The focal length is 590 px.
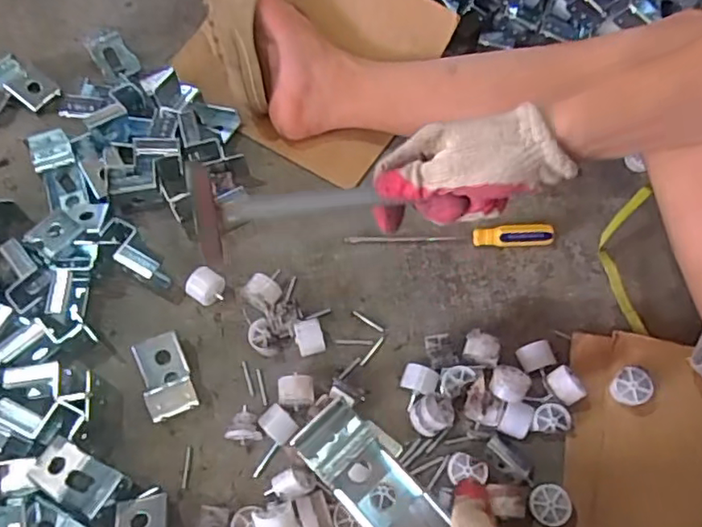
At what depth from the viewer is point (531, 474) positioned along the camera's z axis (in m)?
0.560

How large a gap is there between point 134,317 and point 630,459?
514mm

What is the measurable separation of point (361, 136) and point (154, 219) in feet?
0.859

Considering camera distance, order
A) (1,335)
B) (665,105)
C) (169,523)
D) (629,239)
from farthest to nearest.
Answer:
1. (629,239)
2. (1,335)
3. (169,523)
4. (665,105)

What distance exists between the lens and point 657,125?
406 millimetres

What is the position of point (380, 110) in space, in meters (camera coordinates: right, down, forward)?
(0.034, -0.177, 0.688)

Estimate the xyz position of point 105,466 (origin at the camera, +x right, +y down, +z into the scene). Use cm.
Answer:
(-22.8, 18.8, 55.2)

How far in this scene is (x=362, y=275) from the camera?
0.651 m

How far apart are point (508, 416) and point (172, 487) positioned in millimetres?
324

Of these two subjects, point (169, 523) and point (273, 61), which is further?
point (273, 61)

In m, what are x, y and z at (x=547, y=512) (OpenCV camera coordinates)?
(0.174, 0.219, 0.525)

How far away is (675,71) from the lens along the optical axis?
403 millimetres

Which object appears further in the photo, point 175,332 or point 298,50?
point 298,50

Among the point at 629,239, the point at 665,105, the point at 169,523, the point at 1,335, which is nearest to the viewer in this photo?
the point at 665,105

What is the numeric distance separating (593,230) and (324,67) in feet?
1.172

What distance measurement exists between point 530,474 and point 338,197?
32.9 cm

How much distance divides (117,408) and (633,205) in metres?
0.574

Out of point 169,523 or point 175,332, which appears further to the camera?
point 175,332

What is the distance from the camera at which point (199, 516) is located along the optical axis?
547mm

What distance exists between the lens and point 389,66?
0.683 metres

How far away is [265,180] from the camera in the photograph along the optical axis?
27.83 inches

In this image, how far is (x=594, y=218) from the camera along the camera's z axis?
2.251 feet

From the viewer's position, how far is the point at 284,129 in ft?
2.301
